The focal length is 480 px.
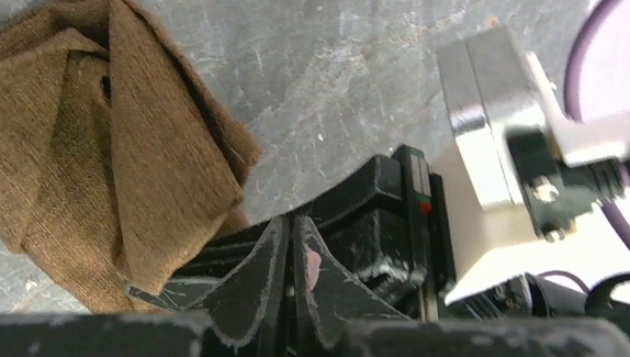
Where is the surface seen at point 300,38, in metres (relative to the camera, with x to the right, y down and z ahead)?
(-0.008, -0.074, 0.250)

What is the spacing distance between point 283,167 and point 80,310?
0.126 metres

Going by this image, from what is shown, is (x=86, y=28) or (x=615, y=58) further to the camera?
(x=615, y=58)

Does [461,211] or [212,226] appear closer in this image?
[461,211]

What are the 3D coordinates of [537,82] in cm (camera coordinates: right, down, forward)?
(5.7, -2.4, 12.2)

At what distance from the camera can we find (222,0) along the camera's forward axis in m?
0.209

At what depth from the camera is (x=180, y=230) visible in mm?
179

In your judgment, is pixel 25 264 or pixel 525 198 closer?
pixel 525 198

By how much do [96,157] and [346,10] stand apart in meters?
0.162

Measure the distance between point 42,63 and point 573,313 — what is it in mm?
220

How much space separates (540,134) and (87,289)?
18.0 centimetres

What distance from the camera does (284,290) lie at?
0.100m

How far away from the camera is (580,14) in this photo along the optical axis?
56.3 centimetres

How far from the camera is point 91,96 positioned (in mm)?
172

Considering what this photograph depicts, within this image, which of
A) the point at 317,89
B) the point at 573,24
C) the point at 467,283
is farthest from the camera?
the point at 573,24

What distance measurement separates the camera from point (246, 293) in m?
0.086

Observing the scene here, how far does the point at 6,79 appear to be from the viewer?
14.6cm

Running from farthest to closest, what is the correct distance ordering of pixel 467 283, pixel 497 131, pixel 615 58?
pixel 615 58 > pixel 467 283 > pixel 497 131

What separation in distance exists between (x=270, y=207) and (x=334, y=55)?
0.312 feet

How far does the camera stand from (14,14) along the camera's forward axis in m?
0.153

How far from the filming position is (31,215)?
0.167 m

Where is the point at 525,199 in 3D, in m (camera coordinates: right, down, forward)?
(0.054, 0.005, 0.125)

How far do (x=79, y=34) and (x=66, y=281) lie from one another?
9.8 centimetres
